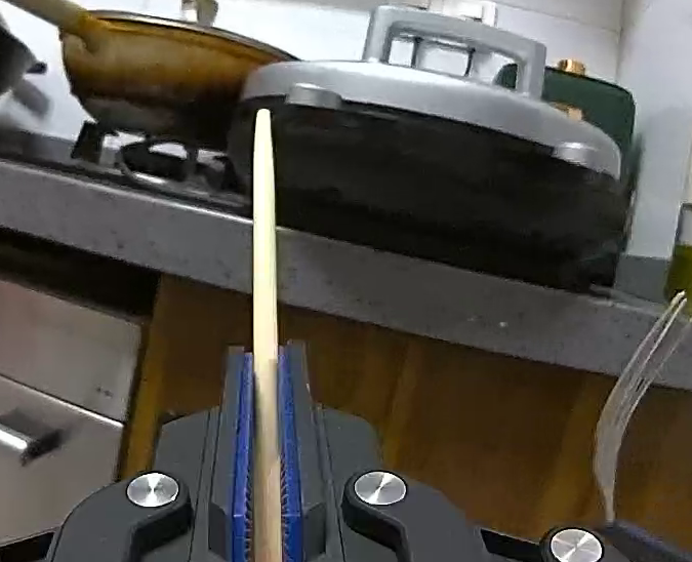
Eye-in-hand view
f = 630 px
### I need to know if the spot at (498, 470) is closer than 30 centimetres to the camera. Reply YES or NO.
NO

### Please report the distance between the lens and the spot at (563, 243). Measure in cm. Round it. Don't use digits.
thirty-seven centimetres

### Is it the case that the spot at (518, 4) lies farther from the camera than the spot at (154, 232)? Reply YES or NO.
YES

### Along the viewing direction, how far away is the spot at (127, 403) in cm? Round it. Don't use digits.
forty-two centimetres

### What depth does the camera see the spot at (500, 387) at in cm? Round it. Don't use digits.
thirty-nine centimetres

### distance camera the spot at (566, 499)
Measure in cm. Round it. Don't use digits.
thirty-nine centimetres

